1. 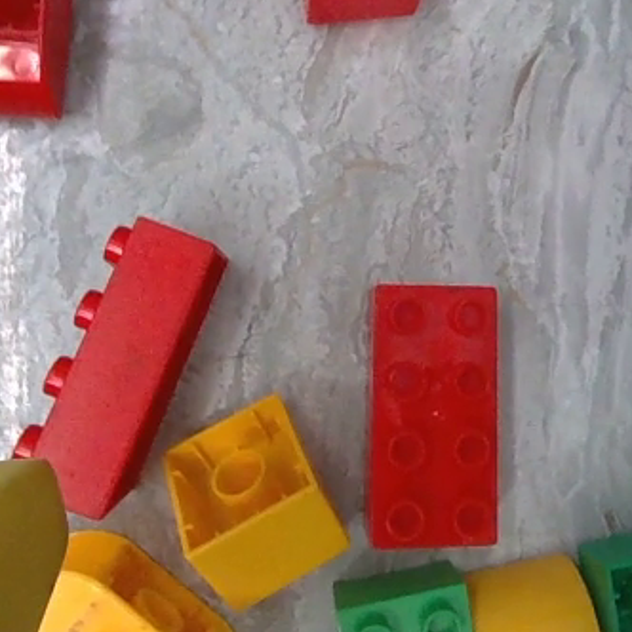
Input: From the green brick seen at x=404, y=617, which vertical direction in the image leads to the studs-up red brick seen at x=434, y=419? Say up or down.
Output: up
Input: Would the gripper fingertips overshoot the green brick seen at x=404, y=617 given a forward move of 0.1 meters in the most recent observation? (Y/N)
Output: Y
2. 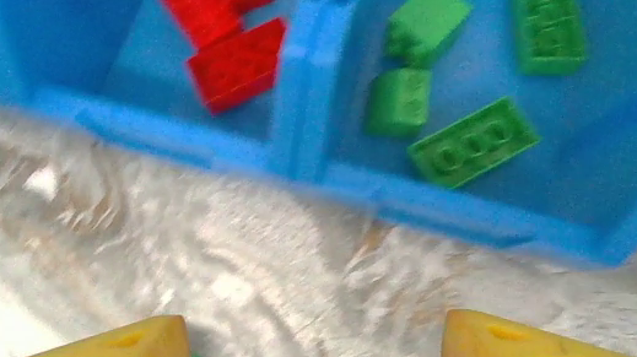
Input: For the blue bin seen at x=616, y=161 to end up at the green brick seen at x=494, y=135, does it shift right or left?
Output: left
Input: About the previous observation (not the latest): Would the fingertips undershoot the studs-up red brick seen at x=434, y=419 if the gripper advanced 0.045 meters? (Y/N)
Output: Y
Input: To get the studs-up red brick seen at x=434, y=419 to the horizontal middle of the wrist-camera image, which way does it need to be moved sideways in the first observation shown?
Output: left
